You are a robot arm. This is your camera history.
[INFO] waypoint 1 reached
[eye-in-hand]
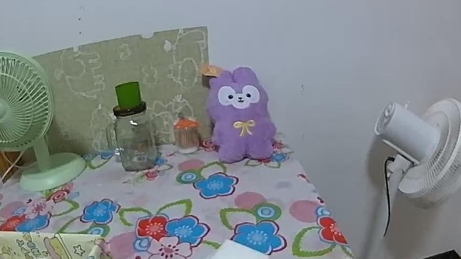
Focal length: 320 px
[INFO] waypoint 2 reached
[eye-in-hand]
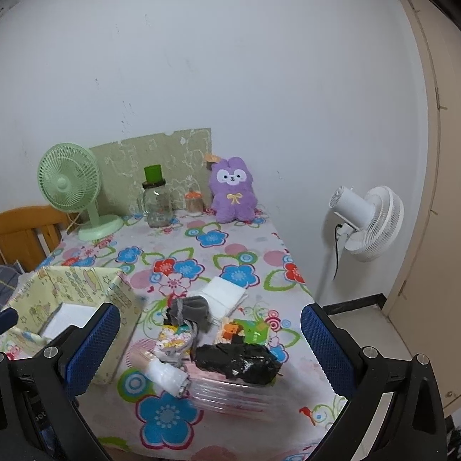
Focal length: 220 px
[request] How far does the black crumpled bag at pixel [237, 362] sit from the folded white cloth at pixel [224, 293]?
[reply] 14.4 cm
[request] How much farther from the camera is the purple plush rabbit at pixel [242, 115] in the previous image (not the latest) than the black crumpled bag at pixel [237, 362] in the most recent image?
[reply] 43.8 cm
